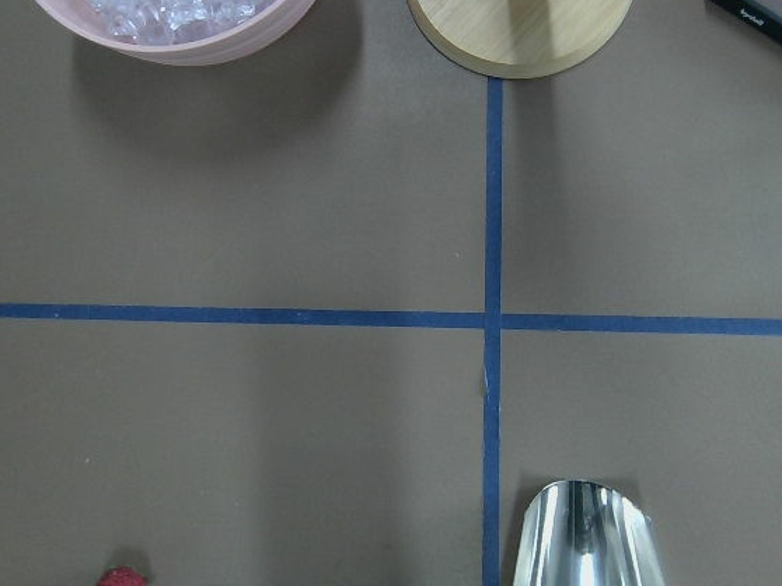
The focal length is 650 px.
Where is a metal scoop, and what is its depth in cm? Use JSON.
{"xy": [589, 537], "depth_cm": 37.8}
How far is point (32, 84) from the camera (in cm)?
45.7
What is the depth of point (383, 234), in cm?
42.2
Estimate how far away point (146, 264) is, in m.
0.43
